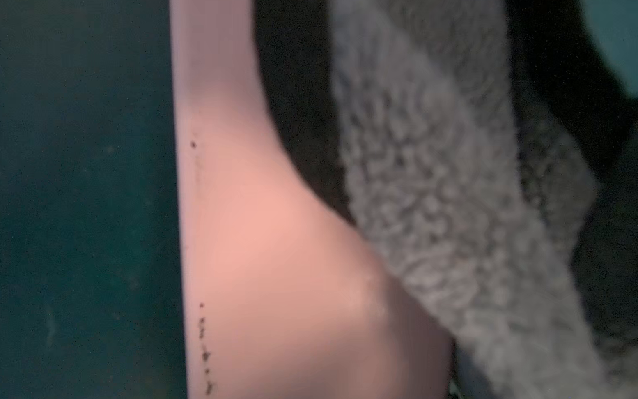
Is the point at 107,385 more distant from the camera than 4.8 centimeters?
Yes.
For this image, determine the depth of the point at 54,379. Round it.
8 centimeters.
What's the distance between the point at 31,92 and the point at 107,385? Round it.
8 centimeters.
